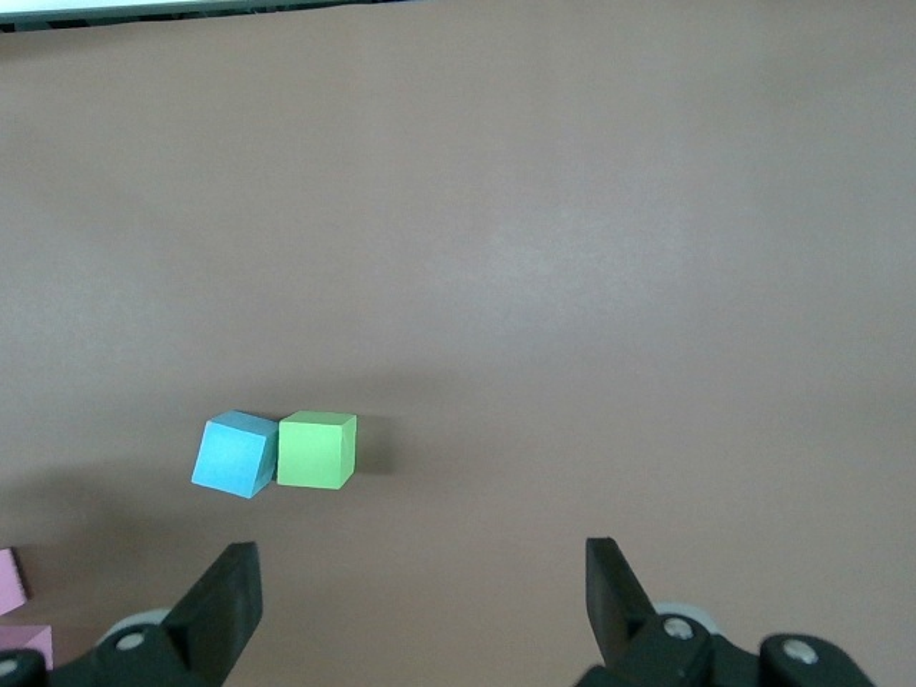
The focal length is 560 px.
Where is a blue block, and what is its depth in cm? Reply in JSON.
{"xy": [236, 458], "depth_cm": 51.5}
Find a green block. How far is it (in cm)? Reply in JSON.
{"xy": [317, 457], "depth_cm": 51.3}
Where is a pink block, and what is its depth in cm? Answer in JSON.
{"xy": [39, 633], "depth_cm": 58.0}
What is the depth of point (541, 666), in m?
0.586
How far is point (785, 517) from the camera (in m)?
0.576
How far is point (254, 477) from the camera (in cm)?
51.6
